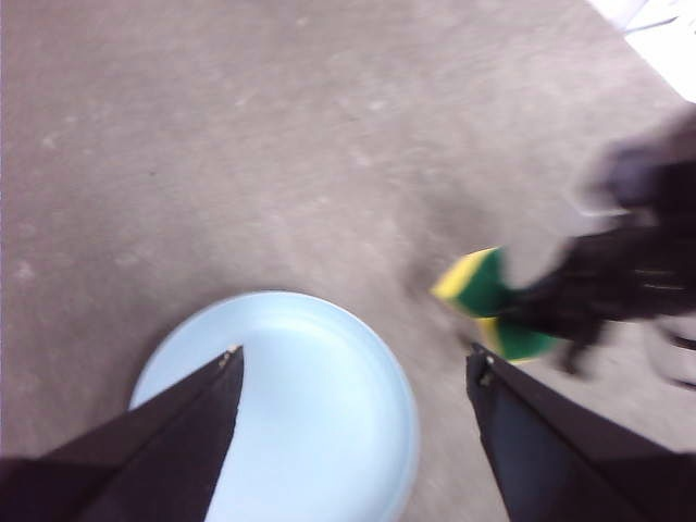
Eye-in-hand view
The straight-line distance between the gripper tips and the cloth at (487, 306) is 31.6 centimetres.
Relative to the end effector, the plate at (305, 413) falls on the left.
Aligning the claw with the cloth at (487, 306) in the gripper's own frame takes 11.4 centimetres to the right and 11.4 centimetres down.
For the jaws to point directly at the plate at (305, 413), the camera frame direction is down.
